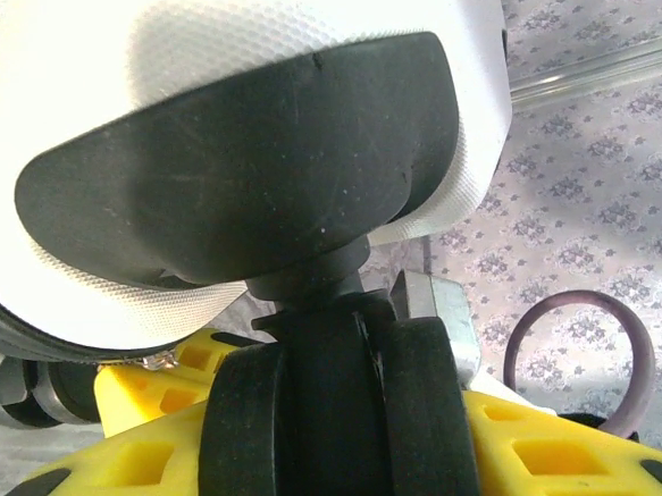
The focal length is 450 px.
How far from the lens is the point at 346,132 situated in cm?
6.7

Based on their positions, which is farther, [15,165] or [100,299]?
[100,299]

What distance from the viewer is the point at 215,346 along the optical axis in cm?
16.9

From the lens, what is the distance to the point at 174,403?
15.0cm

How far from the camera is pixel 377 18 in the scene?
0.212 feet

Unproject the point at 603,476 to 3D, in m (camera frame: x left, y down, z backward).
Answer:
(-0.038, 0.032, -0.060)

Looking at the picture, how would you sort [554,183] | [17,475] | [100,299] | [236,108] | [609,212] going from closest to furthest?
[236,108] → [100,299] → [17,475] → [609,212] → [554,183]

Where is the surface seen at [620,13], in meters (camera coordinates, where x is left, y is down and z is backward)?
(-0.417, -0.339, -0.626)

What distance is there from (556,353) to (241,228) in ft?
2.35

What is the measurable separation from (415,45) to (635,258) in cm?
72.1

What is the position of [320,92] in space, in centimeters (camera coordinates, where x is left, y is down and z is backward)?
(0.1, -2.2, -6.3)

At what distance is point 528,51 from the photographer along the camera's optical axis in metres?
0.71

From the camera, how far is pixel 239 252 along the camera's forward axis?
0.232 feet

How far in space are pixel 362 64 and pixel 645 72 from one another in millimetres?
834

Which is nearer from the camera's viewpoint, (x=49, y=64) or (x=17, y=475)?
(x=49, y=64)

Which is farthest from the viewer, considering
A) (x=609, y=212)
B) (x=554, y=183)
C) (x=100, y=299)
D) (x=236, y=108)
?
(x=554, y=183)

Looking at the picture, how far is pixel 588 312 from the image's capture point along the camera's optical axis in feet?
2.16

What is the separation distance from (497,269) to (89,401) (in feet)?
2.23

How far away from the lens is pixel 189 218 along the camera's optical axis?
69 mm

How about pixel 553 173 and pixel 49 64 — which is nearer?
pixel 49 64

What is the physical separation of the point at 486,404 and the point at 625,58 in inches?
32.38

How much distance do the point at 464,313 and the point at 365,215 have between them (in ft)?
0.28

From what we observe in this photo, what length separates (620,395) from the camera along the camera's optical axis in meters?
0.61
